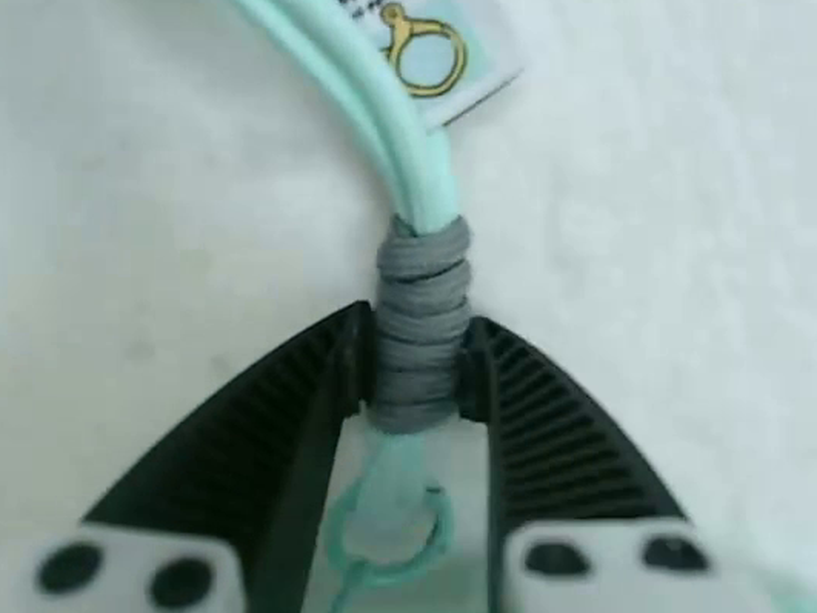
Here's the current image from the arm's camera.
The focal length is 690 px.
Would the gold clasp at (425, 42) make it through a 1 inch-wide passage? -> yes
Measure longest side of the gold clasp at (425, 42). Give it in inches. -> 0.7 inches
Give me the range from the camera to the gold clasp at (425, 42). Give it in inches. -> 5.1 inches
